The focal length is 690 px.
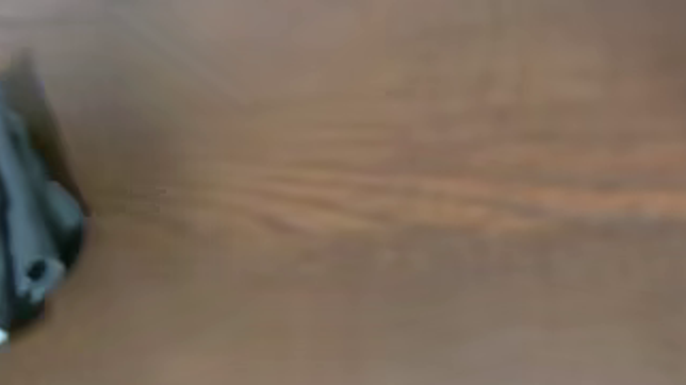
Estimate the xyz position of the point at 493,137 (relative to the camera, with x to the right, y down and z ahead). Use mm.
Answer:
(90, -32, 412)

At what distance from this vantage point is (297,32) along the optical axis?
0.523m

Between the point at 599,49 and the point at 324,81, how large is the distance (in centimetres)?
18.6

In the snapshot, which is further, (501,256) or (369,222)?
(369,222)

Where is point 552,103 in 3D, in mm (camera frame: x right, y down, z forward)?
(122, -51, 400)

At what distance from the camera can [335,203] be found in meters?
0.454

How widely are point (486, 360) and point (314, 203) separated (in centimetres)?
16.0

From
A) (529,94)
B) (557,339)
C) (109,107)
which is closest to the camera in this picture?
(557,339)

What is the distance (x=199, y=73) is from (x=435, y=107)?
8.41 inches

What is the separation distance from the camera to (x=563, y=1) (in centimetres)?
41.9

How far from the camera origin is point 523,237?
38.2 centimetres

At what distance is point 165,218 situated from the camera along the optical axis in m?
0.528

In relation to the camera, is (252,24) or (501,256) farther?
(252,24)

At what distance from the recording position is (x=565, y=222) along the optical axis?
14.66 inches

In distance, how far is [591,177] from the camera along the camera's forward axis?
374 mm

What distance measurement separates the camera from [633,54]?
1.265 ft

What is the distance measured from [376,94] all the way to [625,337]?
0.224 metres

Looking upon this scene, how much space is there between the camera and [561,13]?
0.417 meters

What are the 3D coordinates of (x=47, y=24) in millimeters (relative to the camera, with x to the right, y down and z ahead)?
(-282, -160, 694)

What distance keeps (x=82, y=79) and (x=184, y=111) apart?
14.0cm

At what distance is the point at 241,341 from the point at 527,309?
19.2 cm

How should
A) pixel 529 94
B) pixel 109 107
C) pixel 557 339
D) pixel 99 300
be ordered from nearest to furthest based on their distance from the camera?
pixel 557 339 < pixel 529 94 < pixel 99 300 < pixel 109 107

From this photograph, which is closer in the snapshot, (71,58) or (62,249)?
(62,249)
